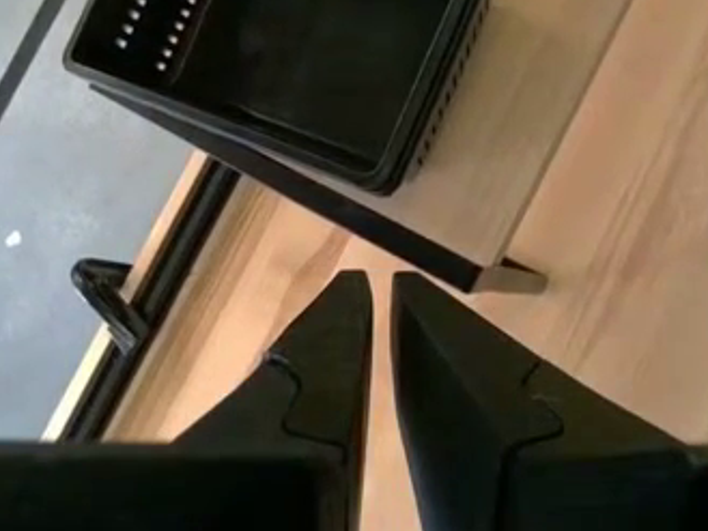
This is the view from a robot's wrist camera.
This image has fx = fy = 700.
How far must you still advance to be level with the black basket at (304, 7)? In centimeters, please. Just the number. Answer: 24.7
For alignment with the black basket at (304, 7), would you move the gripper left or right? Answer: left
